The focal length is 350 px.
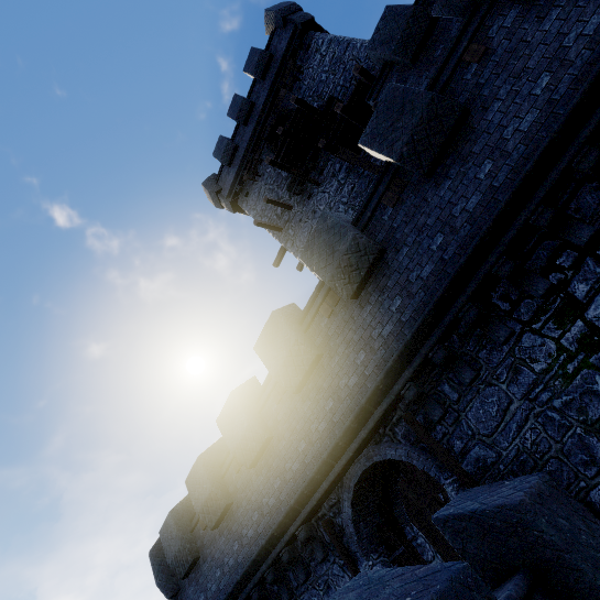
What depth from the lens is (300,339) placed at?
29.2 feet

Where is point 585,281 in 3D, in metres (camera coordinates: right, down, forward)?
(4.51, -0.31, 5.71)

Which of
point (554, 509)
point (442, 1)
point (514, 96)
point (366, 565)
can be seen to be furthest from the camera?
point (366, 565)

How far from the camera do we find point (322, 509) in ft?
30.4

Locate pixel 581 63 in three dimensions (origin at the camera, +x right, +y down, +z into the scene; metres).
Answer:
(4.37, -3.68, 5.43)

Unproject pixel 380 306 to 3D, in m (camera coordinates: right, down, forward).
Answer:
(1.75, 0.13, 7.77)

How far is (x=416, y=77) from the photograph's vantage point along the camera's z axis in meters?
10.4

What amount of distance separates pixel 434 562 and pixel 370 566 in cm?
200

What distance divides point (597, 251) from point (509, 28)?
13.9 ft

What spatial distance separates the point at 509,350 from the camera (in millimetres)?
6427

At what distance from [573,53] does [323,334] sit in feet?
22.7

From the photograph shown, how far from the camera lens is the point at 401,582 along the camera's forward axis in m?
3.44

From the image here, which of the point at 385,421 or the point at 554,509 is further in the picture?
the point at 385,421

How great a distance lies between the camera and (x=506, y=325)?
646 centimetres

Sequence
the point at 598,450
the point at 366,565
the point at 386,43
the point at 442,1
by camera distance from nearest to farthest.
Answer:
the point at 598,450
the point at 442,1
the point at 366,565
the point at 386,43

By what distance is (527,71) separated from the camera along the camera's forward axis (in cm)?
594

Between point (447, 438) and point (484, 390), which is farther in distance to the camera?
point (447, 438)

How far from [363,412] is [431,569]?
14.7 feet

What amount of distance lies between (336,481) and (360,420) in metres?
1.85

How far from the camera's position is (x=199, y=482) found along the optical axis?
1162cm

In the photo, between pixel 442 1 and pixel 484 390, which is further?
pixel 442 1

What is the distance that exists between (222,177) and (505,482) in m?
20.5

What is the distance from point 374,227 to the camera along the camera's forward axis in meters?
7.97
